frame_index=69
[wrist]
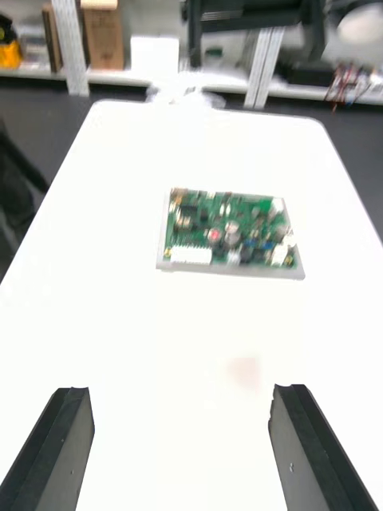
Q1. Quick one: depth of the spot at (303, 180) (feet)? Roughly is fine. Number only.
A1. 3

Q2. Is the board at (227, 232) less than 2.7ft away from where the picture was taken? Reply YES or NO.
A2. YES.

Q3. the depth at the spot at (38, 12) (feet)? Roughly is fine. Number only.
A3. 8

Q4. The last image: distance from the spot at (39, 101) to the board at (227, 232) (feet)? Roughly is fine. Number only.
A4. 9

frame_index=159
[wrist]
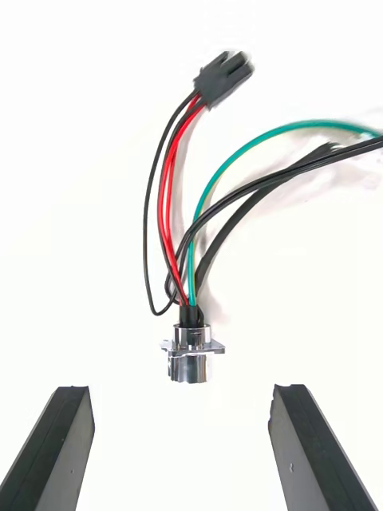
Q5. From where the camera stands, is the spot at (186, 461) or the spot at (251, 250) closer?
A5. spot at (251, 250)

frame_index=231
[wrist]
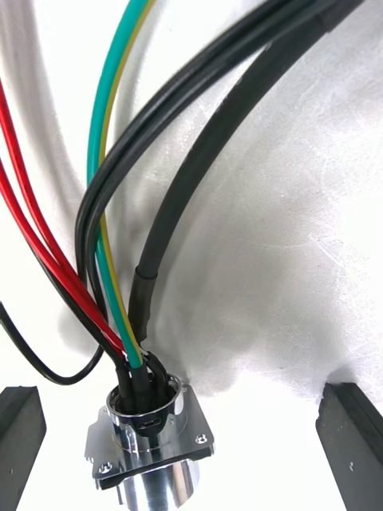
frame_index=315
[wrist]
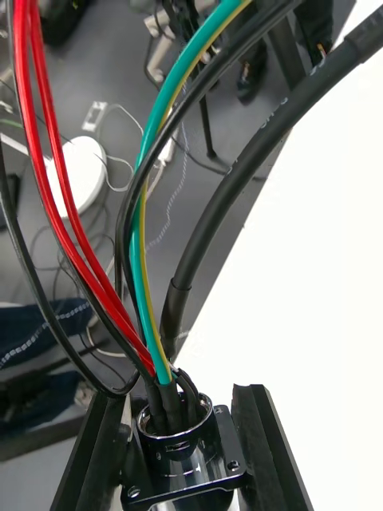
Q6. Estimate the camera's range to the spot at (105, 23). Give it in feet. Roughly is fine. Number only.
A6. 9

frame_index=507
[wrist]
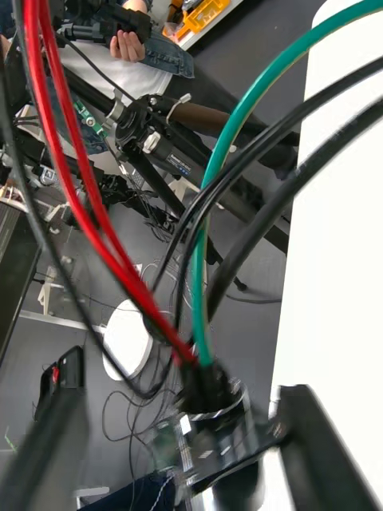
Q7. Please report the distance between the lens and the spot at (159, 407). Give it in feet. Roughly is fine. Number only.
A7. 6

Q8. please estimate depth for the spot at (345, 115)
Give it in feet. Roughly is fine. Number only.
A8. 2

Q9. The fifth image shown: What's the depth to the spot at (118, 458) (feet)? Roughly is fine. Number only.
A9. 6

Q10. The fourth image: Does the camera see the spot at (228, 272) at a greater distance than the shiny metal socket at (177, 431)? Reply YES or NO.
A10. YES.

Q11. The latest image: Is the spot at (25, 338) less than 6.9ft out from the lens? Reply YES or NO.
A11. NO.

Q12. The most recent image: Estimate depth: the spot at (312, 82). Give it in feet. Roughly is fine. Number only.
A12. 2

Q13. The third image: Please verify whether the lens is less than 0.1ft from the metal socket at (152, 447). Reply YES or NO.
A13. NO.

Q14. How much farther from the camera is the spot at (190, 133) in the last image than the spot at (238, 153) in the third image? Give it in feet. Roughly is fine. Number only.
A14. 2

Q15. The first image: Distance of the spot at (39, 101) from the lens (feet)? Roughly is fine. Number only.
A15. 8

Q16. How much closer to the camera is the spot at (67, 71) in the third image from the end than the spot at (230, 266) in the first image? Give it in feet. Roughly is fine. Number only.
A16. 1

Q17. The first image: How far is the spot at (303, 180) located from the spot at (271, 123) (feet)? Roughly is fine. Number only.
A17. 1

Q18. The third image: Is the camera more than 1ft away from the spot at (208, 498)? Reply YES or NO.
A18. NO.

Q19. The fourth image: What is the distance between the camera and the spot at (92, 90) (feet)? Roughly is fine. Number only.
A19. 8

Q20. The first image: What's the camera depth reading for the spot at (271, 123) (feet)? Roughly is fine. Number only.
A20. 3

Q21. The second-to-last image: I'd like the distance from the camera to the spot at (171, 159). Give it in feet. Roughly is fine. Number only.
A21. 6

